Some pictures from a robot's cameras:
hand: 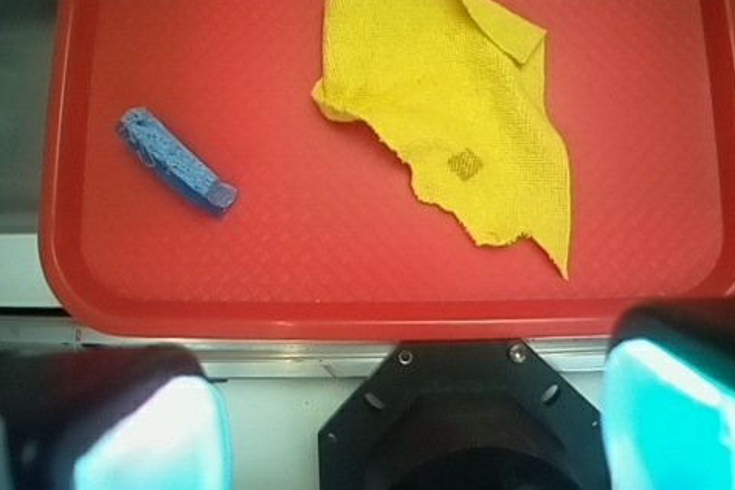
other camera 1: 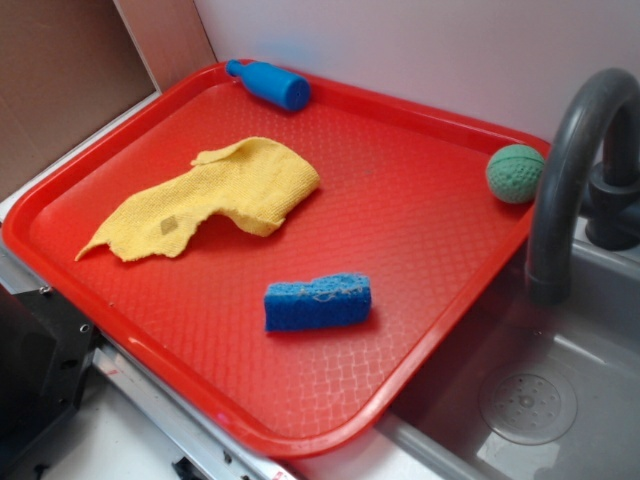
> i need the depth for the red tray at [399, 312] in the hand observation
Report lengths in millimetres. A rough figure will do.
Around 274mm.
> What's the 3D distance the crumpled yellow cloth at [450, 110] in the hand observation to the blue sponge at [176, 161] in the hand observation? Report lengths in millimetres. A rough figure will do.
My estimate is 148mm.
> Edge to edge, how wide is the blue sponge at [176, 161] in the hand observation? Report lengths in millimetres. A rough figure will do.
About 21mm across.
